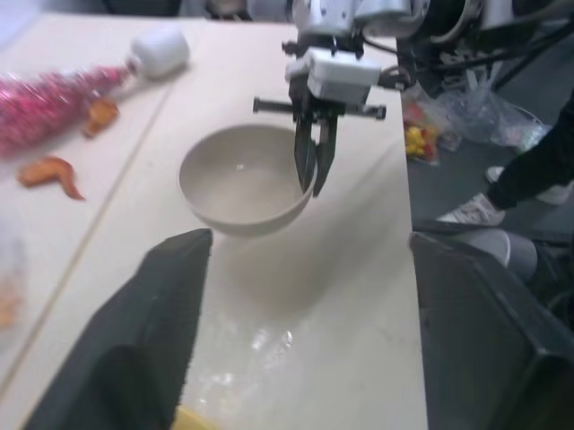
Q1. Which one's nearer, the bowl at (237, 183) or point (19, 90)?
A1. bowl at (237, 183)

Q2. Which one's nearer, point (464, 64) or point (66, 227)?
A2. point (464, 64)

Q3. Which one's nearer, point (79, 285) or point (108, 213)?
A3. point (79, 285)

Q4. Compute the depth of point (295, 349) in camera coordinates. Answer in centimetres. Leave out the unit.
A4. 34.9

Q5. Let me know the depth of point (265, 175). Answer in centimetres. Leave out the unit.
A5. 37.5

